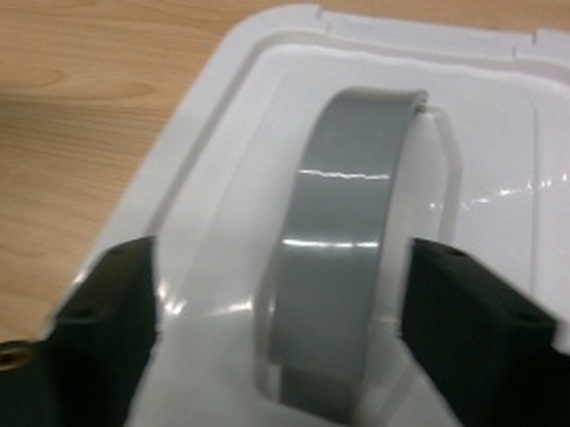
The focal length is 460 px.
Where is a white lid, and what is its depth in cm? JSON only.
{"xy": [547, 158], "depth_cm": 17.1}
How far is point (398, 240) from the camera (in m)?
0.16
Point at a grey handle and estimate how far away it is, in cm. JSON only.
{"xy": [341, 230], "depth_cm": 12.0}
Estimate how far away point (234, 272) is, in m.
0.16
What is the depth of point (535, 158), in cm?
17.1
